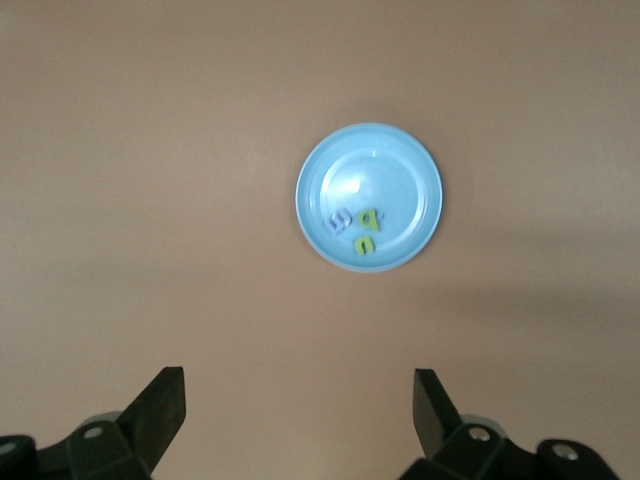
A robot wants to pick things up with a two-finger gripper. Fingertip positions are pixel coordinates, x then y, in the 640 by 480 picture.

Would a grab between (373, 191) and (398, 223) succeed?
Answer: No

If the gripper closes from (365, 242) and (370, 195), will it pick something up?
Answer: No

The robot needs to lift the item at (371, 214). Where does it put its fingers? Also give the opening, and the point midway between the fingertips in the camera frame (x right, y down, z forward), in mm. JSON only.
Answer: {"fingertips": [[357, 203], [383, 235]], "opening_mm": 58, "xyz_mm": [68, -35, 553]}

